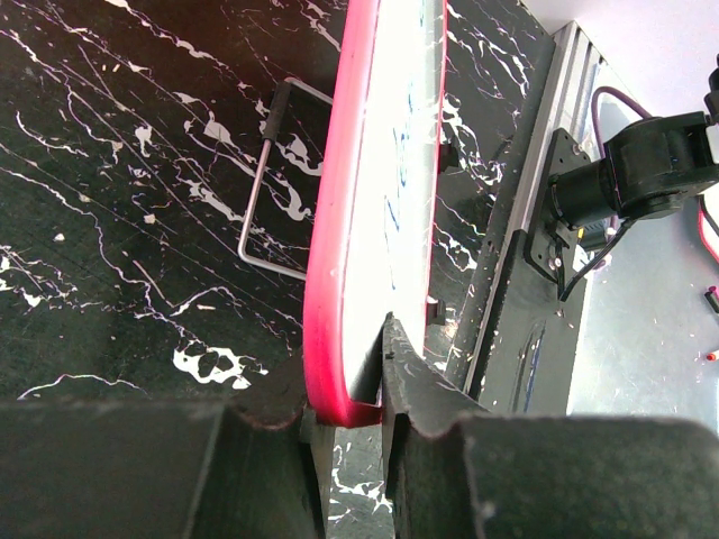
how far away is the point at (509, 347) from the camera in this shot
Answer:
Maybe 0.422 m.
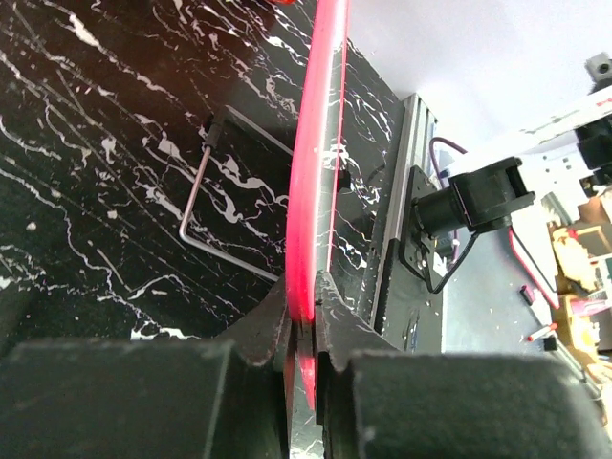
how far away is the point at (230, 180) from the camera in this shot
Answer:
Maybe 0.350 m.
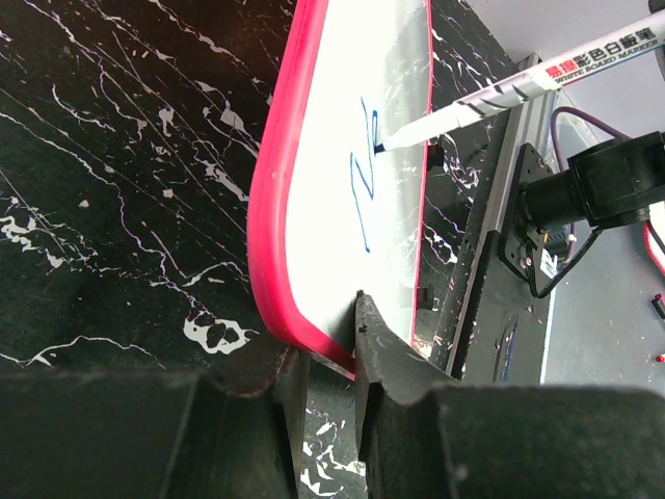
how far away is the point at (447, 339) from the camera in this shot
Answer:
Maybe 0.398 m.
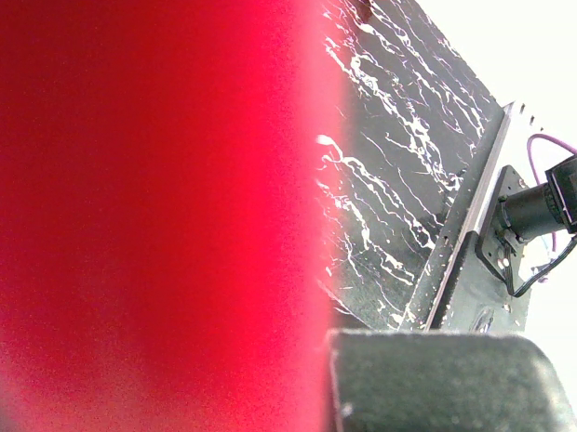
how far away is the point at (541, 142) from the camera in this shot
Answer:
Maybe 0.655 m.
